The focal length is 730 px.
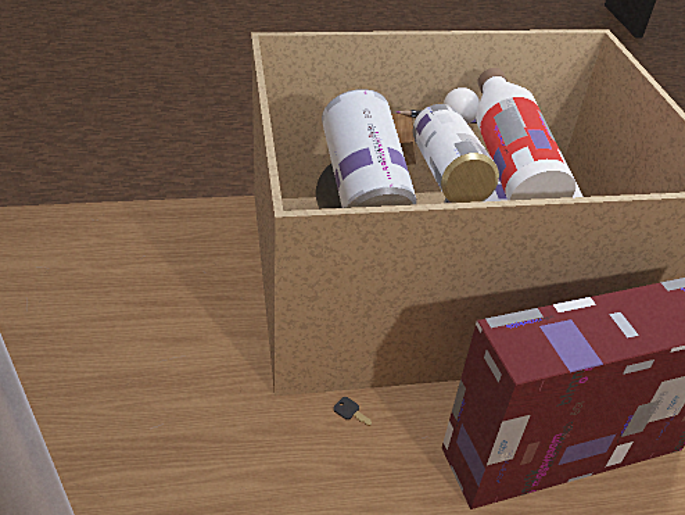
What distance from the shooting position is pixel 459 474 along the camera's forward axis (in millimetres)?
630

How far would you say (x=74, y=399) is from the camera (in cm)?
67.6

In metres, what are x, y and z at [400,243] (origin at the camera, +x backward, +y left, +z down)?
(-0.581, -0.046, -0.011)

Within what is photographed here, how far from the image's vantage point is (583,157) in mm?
882

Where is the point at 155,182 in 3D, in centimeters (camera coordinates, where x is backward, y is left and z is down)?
(-204.1, 52.2, -21.0)

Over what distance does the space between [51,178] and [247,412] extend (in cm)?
157.0

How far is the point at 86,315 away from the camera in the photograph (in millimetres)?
751

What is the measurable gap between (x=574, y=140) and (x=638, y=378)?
1.390ft

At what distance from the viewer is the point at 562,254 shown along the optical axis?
24.35 inches

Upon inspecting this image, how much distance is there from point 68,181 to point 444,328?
1.627 meters

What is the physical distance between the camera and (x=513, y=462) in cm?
58.5

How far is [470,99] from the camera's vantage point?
0.776 m

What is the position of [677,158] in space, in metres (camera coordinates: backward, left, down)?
(-0.698, -0.321, -0.094)

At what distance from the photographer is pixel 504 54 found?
81.4 centimetres

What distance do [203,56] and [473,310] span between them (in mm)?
2168

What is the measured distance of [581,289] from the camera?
65.3 centimetres
